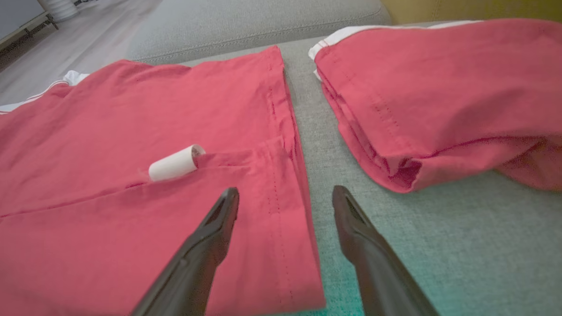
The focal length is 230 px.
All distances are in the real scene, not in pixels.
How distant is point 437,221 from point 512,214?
0.039 meters

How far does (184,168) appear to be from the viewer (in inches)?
5.26

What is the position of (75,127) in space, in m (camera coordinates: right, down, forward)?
(-0.179, -0.027, 0.199)

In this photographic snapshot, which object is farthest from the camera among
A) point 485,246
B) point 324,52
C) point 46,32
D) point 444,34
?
point 46,32

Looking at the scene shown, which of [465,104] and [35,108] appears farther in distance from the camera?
[35,108]

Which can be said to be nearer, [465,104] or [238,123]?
[465,104]

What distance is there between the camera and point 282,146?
0.147 metres

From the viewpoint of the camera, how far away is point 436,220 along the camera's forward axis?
0.372ft

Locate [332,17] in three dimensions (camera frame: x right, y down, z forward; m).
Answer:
(0.090, -0.248, 0.420)

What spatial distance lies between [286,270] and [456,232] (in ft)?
0.279

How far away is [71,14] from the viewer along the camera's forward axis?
7.882 ft

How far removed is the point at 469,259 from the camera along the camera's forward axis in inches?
3.94

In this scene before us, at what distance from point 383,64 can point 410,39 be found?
2.8 centimetres

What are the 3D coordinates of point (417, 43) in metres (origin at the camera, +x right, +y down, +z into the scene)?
(0.088, -0.074, 0.151)

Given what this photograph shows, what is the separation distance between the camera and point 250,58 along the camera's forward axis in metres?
0.245

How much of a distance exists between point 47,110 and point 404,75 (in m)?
0.325

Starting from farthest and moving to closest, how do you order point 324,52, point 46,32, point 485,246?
point 46,32, point 324,52, point 485,246

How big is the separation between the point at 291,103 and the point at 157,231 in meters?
0.127

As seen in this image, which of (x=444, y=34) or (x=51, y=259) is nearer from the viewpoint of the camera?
(x=51, y=259)

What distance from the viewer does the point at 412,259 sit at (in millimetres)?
103

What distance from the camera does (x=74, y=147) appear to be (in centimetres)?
18.2

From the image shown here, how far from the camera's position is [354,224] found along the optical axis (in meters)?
0.080
